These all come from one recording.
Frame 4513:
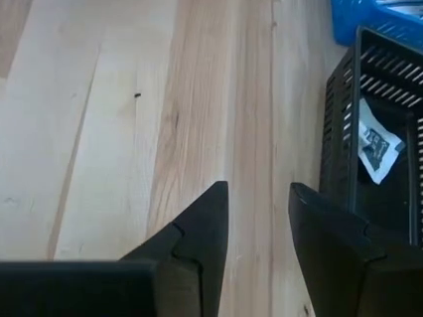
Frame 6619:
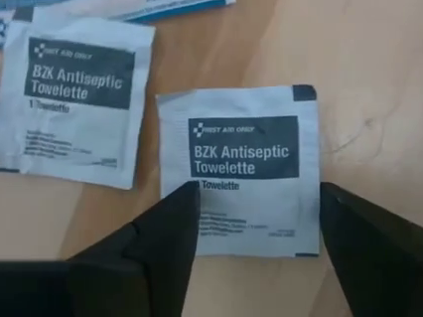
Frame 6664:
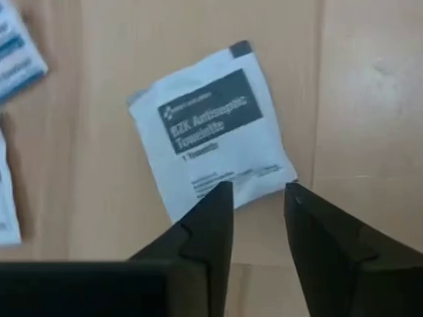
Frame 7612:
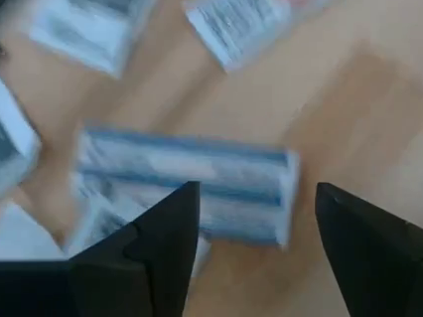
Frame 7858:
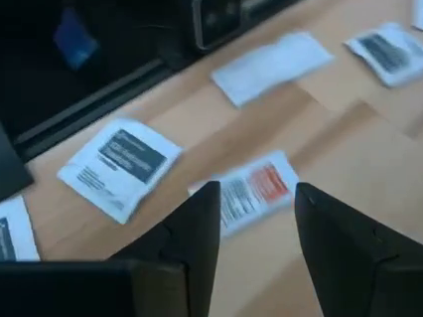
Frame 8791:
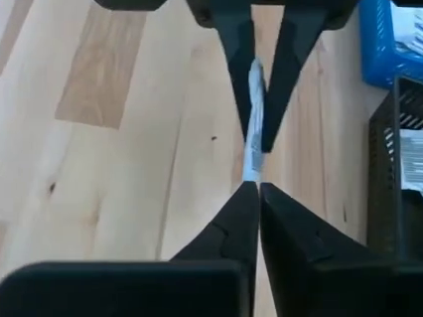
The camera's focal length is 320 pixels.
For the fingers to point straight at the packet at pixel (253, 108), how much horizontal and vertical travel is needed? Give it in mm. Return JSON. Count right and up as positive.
{"right_mm": -1, "up_mm": 23}
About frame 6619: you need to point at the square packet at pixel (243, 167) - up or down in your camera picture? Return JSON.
{"value": "up"}
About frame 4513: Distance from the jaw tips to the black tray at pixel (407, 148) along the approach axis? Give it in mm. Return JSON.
{"value_mm": 144}
